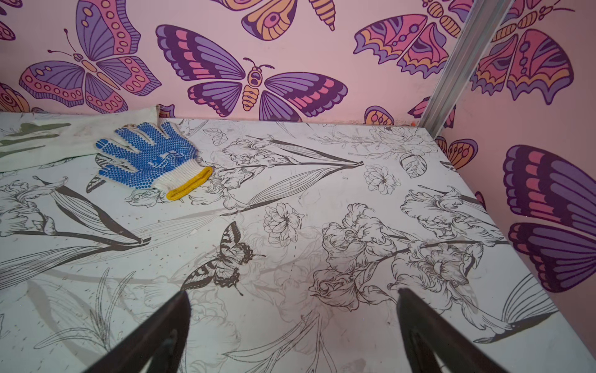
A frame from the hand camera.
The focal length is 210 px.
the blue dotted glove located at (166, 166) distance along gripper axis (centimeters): 26
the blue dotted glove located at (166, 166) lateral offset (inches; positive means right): -8
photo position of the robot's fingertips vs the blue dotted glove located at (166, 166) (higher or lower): lower
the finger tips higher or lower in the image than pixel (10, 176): lower
